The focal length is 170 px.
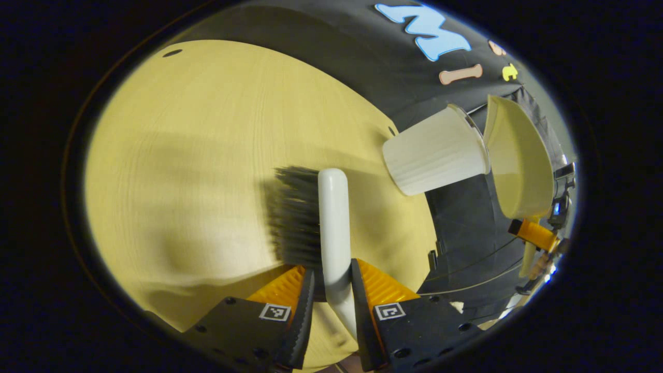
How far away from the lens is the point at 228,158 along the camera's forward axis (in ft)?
0.451

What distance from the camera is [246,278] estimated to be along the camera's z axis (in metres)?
0.108

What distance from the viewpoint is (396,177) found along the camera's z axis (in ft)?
1.454

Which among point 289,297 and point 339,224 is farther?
point 339,224

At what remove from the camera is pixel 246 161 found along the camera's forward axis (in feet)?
0.499

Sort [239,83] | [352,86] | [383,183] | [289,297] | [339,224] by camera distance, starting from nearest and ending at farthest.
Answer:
[289,297] < [339,224] < [239,83] < [383,183] < [352,86]

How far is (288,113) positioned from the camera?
228 millimetres

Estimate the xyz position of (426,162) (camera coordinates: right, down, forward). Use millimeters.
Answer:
(254, -81, 383)

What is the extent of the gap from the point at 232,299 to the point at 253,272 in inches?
2.30

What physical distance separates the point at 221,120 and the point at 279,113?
95mm

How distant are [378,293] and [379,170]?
0.366 m

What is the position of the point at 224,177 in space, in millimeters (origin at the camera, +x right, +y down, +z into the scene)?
(-97, -12, 129)

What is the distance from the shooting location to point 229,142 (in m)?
0.143

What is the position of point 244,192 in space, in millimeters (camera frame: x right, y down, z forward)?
(-81, 3, 141)

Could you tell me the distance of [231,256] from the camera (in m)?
0.109

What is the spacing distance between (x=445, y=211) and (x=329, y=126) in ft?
3.832

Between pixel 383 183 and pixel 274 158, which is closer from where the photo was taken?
pixel 274 158

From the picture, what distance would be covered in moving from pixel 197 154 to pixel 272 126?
0.366 feet

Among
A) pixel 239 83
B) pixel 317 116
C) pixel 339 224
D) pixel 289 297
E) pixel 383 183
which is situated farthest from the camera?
pixel 383 183

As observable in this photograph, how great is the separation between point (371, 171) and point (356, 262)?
275 millimetres

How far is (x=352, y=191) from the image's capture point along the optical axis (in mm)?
281

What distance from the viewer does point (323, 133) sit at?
280mm

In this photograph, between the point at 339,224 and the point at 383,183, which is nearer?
the point at 339,224
